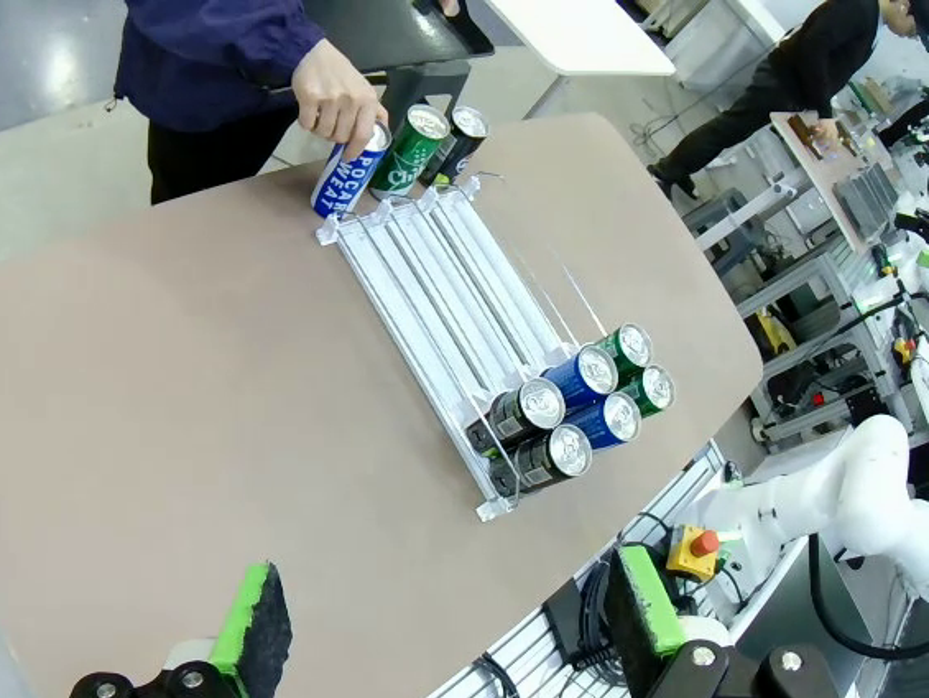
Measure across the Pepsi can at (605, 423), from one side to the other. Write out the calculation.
Actual size ~ 4.5 cm
Edges: (596, 403), (615, 443)
Size in pixels = sqrt((615 - 596)**2 + (443 - 403)**2) = 44 px
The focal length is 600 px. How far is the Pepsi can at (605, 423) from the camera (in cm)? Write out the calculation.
Distance from the camera = focal length * actual size / size in pixels = 600 * 4.5 / 44 = 61.4 cm
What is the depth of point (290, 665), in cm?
51.1
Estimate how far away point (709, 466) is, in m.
1.032
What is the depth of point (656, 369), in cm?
62.0
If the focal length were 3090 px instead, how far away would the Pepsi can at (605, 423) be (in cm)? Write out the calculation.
Distance from the camera = focal length * actual size / size in pixels = 3090 * 4.5 / 44 = 316.0 cm
